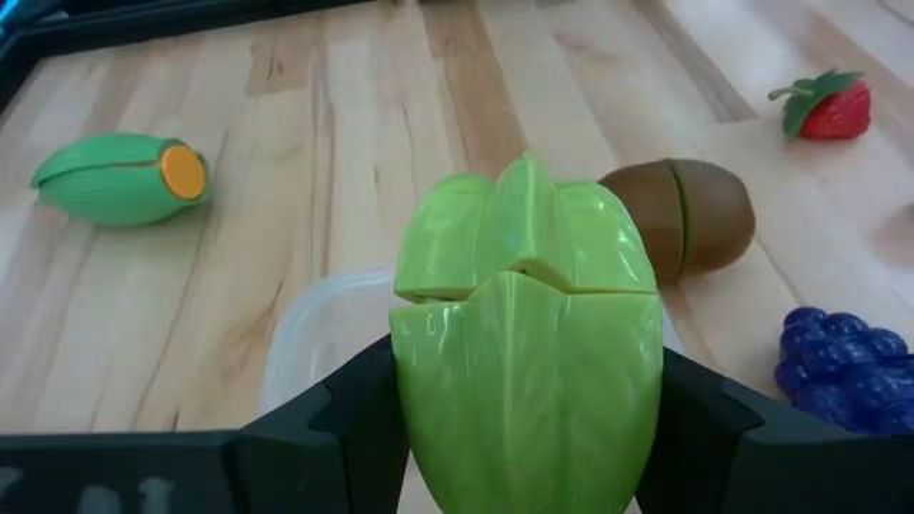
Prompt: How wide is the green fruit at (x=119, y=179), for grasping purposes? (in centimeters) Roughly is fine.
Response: 5 centimeters.

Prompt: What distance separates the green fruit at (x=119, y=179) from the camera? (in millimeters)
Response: 227 millimeters.

